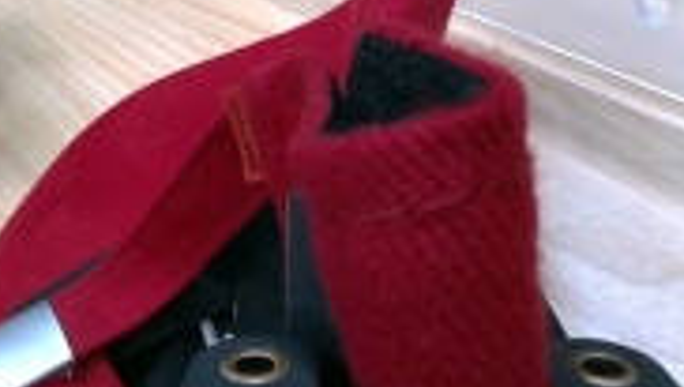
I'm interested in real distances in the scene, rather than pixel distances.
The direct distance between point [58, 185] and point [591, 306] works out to 16.5 centimeters.
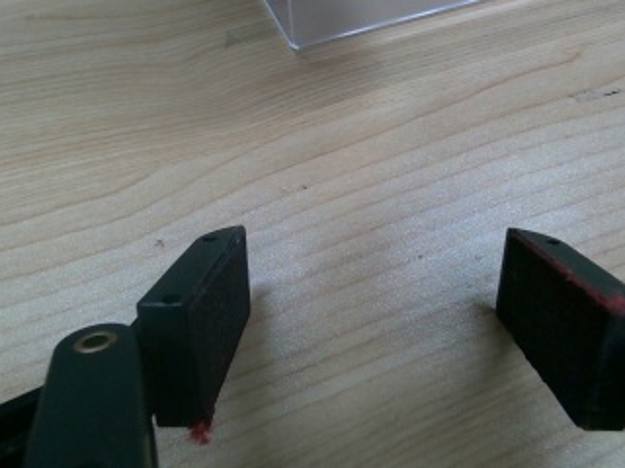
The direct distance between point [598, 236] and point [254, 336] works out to 13.1 centimeters.
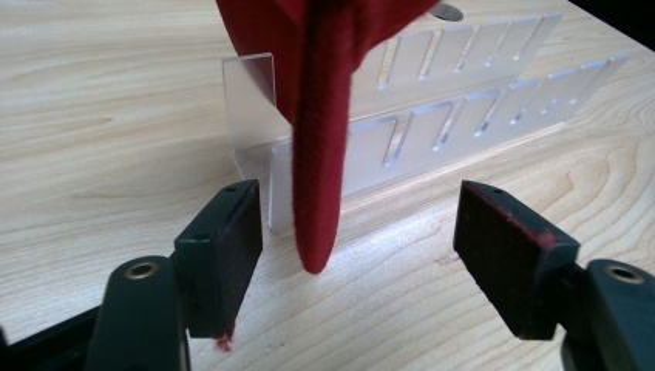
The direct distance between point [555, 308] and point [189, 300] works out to 8.0 centimeters.
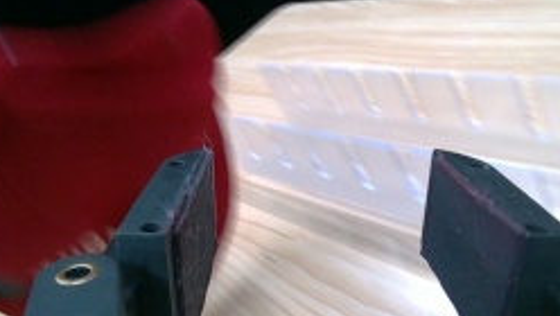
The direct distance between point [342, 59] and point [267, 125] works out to 19.8 centimeters.
